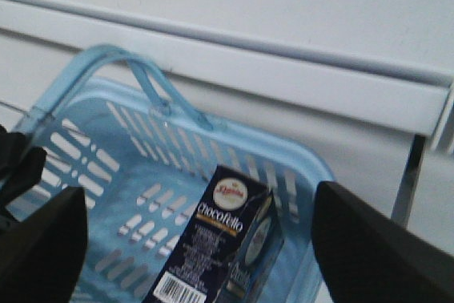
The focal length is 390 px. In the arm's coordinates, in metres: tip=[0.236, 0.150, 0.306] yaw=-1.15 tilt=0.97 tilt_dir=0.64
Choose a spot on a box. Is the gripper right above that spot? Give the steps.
Box: pixel (212, 276)
Where the gripper would land: (227, 249)
Offset right in the image: about -0.027 m
Offset up in the image: about 0.008 m, after correcting for the viewing angle (in raw pixels, the point is below the landing spot)
Image right, in the arm's axes = (cos(yaw), sin(yaw)) = (cos(-1.15), sin(-1.15)) = (0.408, -0.913)
Image up, in the arm's axes = (-sin(yaw), cos(yaw)) = (0.913, 0.408)
Move = offset right * image right + offset up * image up = -0.027 * (0.408, -0.913) + 0.008 * (0.913, 0.408) = (-0.004, 0.028) m
Target = tip + move = (0.236, 0.150) + (-0.004, 0.028) = (0.232, 0.178) m
Distance to move = sqrt((-0.004)^2 + 0.028^2) = 0.028 m
Lined up (within 0.02 m)? 0.028 >= 0.02, so no
